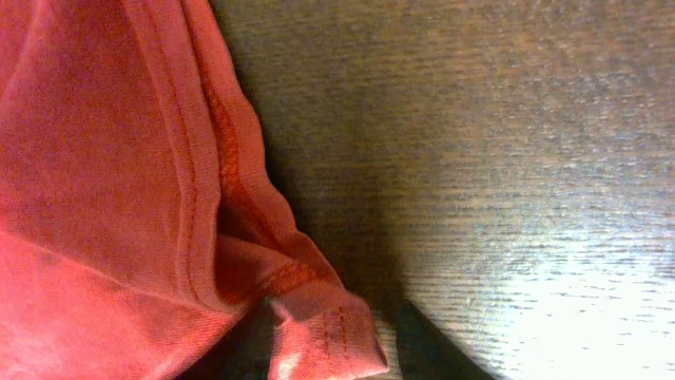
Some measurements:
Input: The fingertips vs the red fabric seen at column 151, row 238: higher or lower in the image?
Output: Lower.
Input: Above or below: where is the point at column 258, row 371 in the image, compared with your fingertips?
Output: Below.
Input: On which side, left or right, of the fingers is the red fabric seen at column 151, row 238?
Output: Left.
